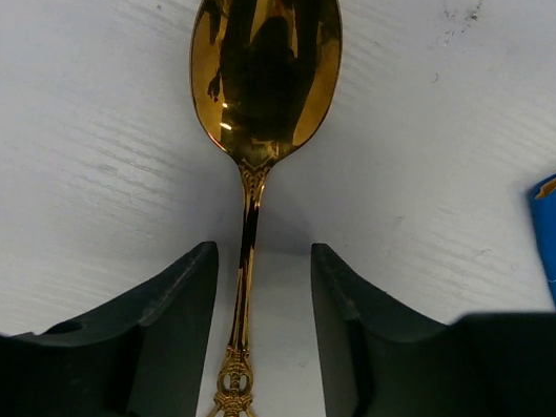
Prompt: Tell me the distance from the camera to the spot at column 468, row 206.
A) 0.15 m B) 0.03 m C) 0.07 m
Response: A)

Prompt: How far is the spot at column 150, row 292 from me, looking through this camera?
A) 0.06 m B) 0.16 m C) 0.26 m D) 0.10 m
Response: D)

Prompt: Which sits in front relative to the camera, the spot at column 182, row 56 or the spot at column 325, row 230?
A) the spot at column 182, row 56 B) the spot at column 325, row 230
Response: A)

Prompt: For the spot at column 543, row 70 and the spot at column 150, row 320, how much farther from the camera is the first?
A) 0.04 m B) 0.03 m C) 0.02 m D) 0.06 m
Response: D)

